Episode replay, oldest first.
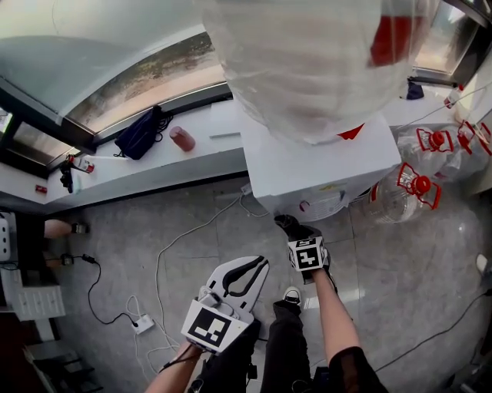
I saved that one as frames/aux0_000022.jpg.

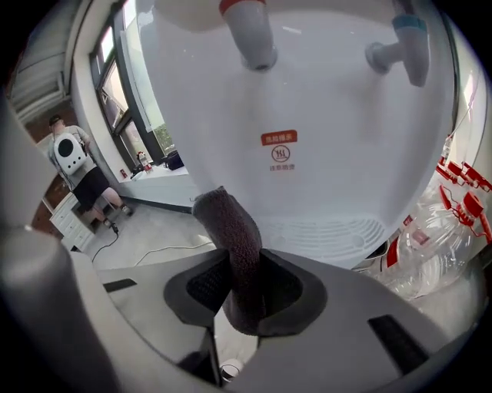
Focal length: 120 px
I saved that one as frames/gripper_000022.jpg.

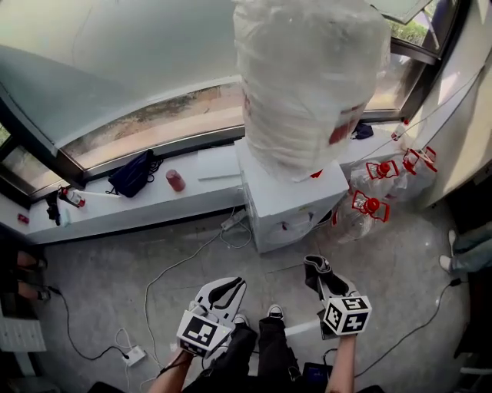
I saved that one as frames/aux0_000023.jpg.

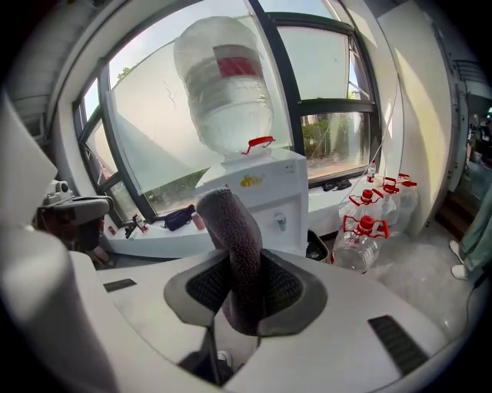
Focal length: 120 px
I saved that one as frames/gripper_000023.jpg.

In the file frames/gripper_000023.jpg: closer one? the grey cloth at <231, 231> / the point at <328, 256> The grey cloth at <231, 231>.
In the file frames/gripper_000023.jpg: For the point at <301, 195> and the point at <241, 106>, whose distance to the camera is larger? The point at <301, 195>.
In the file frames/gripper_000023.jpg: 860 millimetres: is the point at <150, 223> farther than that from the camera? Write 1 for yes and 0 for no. 1
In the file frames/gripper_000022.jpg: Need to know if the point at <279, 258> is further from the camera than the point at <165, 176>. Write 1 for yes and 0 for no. 0
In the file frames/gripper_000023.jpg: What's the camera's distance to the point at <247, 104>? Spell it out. Two hundred forty-three millimetres.
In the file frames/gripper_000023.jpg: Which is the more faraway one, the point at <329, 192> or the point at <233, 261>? The point at <329, 192>.
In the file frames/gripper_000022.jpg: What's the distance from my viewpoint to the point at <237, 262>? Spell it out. Ninety-three millimetres.
